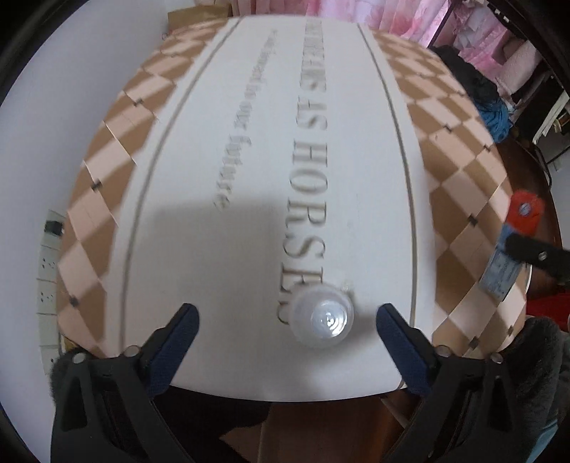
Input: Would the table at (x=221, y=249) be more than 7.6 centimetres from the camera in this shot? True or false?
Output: true
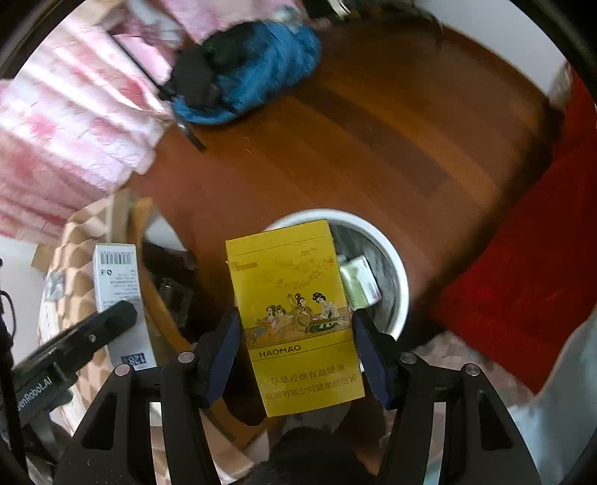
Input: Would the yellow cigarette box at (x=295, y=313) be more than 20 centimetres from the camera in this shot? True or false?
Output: false
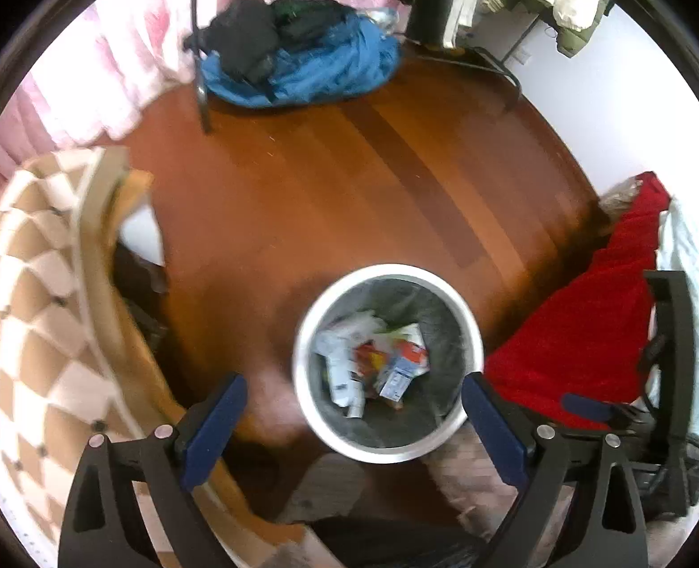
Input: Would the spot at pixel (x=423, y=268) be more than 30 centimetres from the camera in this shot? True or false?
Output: true
